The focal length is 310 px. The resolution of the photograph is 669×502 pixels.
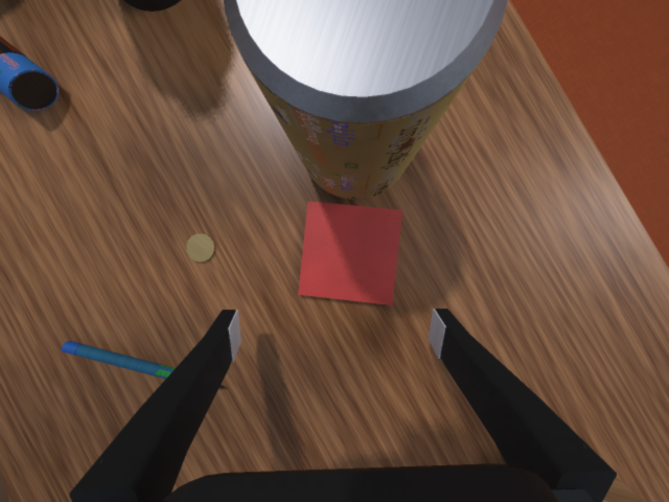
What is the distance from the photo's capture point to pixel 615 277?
0.182 meters

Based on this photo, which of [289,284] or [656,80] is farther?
[656,80]

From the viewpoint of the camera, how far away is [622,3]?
1.061 meters

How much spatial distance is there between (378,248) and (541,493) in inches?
5.16

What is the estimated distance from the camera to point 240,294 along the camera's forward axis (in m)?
0.194

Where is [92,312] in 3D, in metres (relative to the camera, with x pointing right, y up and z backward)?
(-0.156, -0.039, -0.199)

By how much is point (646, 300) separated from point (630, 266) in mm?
22

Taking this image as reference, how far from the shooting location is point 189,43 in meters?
0.194

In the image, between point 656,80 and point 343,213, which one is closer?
point 343,213

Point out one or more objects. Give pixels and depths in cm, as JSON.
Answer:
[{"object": "coin", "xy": [201, 247], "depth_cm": 19.3}, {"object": "pen", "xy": [117, 360], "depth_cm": 19.1}, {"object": "can", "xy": [361, 77], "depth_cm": 6.7}, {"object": "battery", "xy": [25, 80], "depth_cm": 17.8}, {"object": "tile", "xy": [350, 252], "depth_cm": 18.5}]

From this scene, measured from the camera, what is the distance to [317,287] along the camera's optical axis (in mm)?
186

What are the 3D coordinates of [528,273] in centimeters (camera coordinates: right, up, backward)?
(11.5, -1.3, -18.4)

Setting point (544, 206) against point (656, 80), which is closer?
point (544, 206)

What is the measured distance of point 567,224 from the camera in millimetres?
183

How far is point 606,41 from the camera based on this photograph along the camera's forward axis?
41.92 inches

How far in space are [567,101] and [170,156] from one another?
0.793 feet

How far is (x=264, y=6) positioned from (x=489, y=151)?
15.9 centimetres

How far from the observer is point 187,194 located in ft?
0.639
